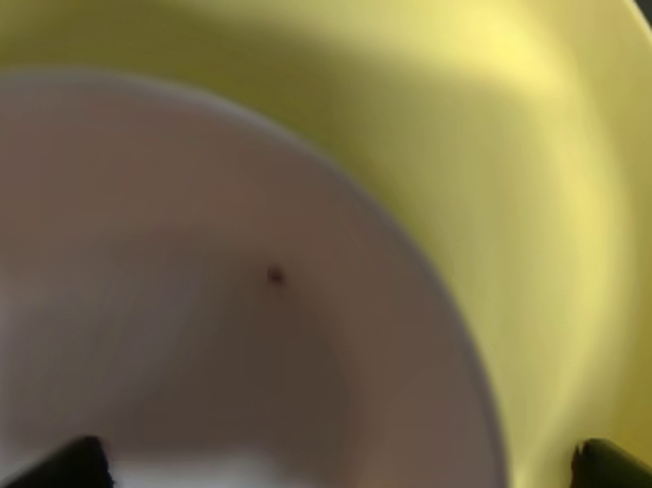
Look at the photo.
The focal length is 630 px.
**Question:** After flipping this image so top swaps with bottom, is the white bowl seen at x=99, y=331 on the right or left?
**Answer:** left

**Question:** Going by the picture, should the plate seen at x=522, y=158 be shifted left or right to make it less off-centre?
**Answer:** left

